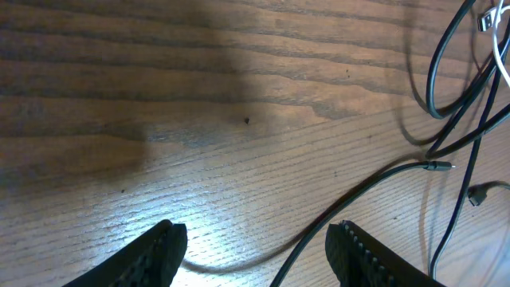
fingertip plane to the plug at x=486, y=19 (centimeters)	18.5
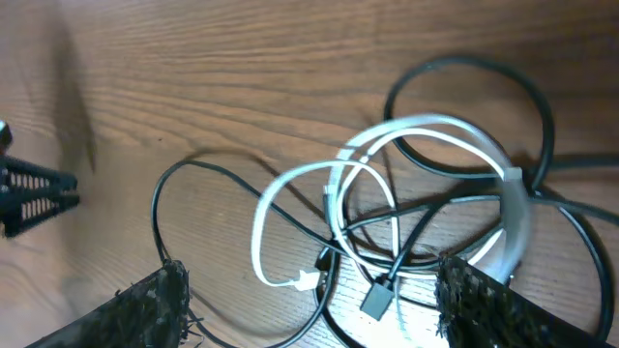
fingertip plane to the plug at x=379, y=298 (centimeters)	8.0
